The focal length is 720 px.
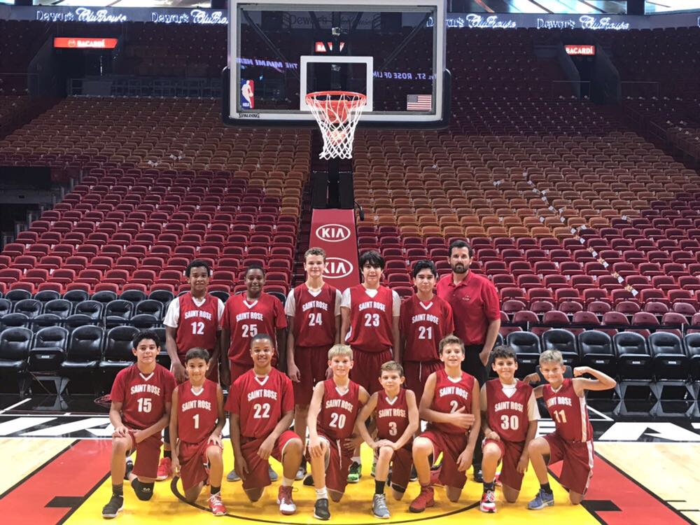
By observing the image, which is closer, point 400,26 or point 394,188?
point 394,188

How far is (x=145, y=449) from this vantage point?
4859mm

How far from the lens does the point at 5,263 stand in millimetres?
10922

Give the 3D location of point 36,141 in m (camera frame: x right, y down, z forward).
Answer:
(-7.02, -2.72, 16.19)

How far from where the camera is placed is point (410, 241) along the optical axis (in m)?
11.8

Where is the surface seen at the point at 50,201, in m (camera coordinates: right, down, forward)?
(-6.28, -1.29, 15.16)

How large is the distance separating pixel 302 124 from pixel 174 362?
12.4ft

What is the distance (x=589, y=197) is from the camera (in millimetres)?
14039

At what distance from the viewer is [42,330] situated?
27.2 ft

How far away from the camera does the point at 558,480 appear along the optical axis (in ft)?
16.6

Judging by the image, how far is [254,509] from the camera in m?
4.64

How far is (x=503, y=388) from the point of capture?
4.97 metres

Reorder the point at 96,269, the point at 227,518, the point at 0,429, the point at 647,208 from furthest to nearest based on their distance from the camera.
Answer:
the point at 647,208 > the point at 96,269 > the point at 0,429 > the point at 227,518

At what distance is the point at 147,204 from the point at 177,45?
1054 centimetres

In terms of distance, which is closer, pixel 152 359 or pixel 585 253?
pixel 152 359

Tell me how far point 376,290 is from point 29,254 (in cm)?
785

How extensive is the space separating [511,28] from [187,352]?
2056cm

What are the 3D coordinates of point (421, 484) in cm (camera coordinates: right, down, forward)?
(47, 146, 475)

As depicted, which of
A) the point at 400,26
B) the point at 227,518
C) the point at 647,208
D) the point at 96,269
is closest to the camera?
the point at 227,518

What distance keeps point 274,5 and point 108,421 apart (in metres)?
4.72

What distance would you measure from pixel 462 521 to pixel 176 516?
1.78 metres

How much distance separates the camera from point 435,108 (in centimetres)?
823

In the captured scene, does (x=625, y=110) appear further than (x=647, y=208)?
Yes
